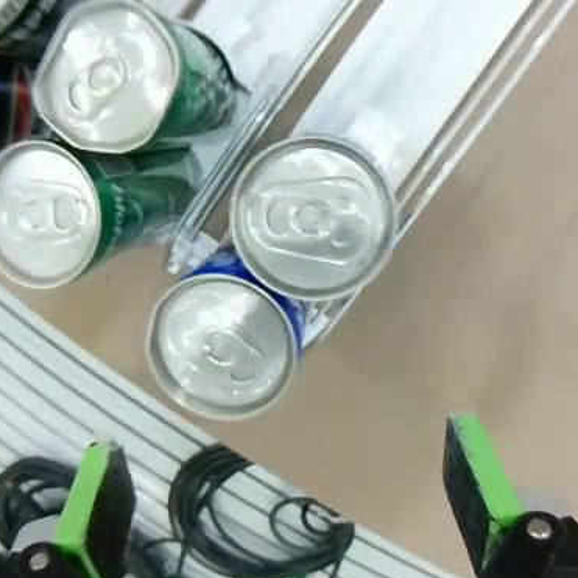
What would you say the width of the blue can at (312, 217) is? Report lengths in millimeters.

Approximately 50 mm.

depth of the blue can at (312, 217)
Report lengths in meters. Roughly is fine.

Somewhere near 0.17 m.

